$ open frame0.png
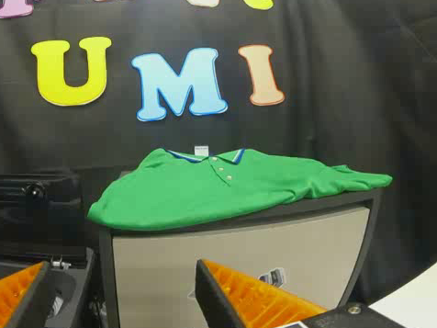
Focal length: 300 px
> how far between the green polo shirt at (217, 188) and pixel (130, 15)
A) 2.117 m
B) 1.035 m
B) 1.035 m
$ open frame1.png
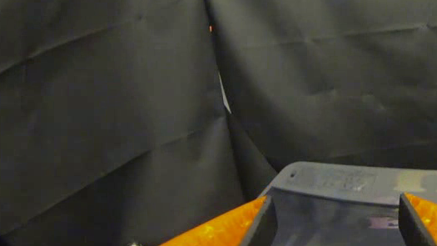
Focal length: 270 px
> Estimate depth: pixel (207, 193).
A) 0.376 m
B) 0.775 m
B) 0.775 m
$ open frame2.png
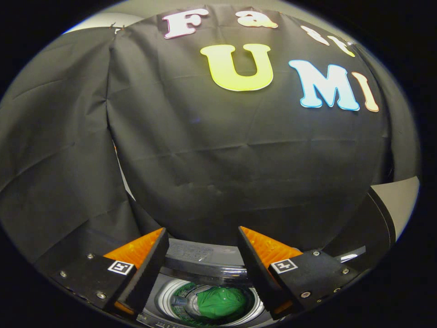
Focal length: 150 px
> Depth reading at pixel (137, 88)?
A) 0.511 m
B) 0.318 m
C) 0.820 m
A) 0.511 m
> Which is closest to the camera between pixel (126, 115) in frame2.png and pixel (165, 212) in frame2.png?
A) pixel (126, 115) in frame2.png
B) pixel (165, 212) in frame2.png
A) pixel (126, 115) in frame2.png
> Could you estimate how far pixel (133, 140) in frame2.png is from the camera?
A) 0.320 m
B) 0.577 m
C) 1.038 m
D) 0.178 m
B) 0.577 m
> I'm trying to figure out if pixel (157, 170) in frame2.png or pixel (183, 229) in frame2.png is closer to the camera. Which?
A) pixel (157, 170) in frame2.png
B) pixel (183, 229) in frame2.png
A) pixel (157, 170) in frame2.png
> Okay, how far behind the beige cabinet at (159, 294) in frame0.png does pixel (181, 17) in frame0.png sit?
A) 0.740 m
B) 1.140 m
A) 0.740 m
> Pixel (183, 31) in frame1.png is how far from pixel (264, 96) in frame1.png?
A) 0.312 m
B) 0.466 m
A) 0.312 m
